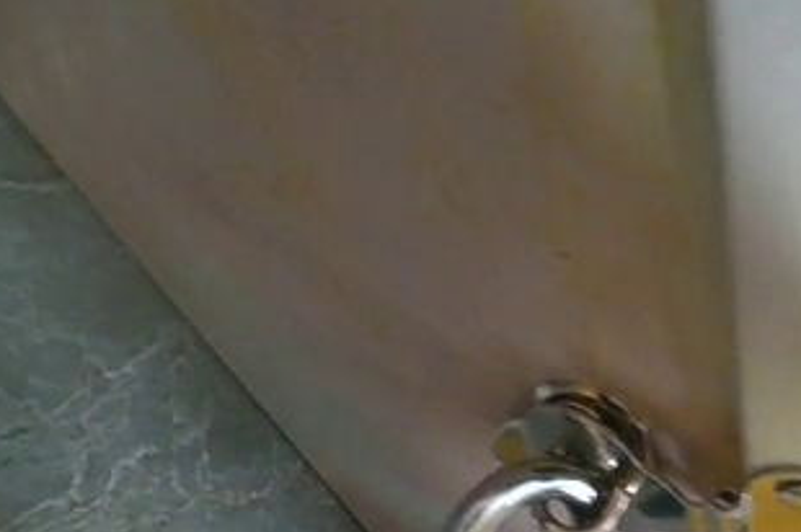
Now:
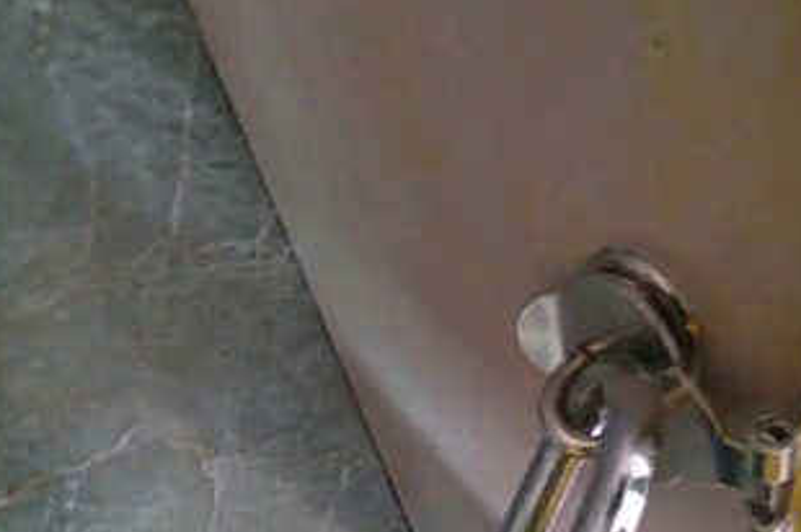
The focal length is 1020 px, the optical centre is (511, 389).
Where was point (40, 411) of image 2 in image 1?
out of view
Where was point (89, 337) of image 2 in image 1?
out of view
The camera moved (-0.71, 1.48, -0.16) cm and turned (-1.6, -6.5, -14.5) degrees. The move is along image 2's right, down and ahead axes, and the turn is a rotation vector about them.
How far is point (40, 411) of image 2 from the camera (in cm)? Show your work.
Same point in image 1: out of view, so can't triangulate
Depth ~ 10.7 cm
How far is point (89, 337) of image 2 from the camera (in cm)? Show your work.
Same point in image 1: out of view, so can't triangulate
Depth ~ 10.8 cm
